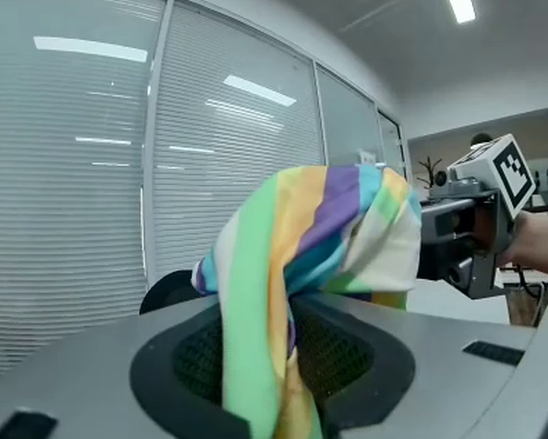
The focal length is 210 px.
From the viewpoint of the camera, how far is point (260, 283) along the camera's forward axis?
8.2 centimetres

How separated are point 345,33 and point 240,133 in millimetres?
2089

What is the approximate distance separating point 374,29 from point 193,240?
3031 mm

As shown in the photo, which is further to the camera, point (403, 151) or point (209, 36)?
point (403, 151)

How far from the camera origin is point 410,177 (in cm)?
278.4

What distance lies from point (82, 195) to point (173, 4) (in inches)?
40.62

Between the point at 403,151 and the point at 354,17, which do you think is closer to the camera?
the point at 354,17

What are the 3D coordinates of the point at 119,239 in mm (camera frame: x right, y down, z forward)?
(-546, 86, 638)

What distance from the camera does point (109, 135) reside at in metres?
0.59

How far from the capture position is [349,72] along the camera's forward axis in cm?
172.9

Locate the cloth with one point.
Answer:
(301, 246)

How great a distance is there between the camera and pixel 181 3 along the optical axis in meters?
0.68

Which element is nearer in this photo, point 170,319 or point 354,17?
point 170,319

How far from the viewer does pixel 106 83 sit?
1.803 ft

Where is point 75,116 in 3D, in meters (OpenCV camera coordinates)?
(-0.703, -0.341, 0.496)

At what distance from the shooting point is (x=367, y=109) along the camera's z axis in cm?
192.6

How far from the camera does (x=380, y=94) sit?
2.22 m

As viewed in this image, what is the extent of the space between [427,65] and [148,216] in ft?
12.59
